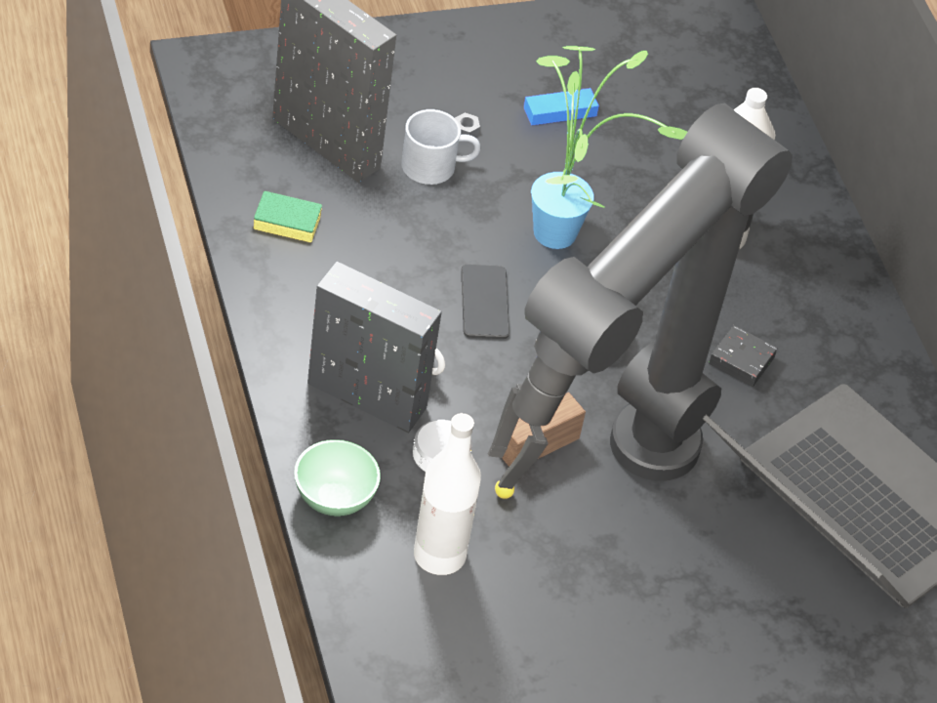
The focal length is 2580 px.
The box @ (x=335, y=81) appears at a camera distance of 404 centimeters.
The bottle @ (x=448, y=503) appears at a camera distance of 355 centimeters.
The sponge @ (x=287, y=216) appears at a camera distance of 405 centimeters.
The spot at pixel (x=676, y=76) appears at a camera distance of 440 centimeters.
